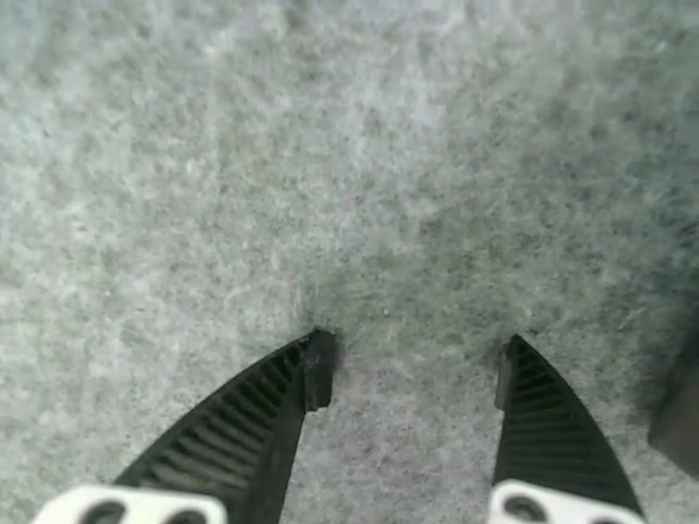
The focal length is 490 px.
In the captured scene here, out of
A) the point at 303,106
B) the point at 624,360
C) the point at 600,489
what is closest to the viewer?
the point at 600,489

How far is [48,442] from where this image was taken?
0.133m

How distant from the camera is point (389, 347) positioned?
124 millimetres

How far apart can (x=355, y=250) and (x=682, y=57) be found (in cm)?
7.8

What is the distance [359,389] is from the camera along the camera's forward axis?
5.03 inches

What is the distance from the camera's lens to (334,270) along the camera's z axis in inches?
4.57

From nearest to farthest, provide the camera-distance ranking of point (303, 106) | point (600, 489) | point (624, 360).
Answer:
1. point (600, 489)
2. point (303, 106)
3. point (624, 360)

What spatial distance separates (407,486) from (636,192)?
96 mm

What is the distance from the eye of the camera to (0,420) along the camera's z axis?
0.131m

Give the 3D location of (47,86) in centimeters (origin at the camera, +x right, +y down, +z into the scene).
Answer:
(-6.4, -3.6, 10.0)

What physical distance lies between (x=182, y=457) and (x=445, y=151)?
0.078 metres

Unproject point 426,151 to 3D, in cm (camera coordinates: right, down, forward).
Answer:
(1.4, -2.4, 10.6)

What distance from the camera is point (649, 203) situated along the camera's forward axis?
11.0 cm

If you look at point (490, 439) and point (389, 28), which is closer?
point (389, 28)

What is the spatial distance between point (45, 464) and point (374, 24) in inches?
5.59

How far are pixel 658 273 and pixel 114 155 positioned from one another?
12.6 centimetres

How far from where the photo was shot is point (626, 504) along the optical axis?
0.075 m

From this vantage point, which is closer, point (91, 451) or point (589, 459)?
point (589, 459)

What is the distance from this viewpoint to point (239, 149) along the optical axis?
0.106 metres

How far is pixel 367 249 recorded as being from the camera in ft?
0.375

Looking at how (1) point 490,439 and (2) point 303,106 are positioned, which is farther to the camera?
(1) point 490,439

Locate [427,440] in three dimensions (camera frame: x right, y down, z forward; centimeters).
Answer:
(1.8, 4.8, 13.3)

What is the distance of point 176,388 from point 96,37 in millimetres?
83
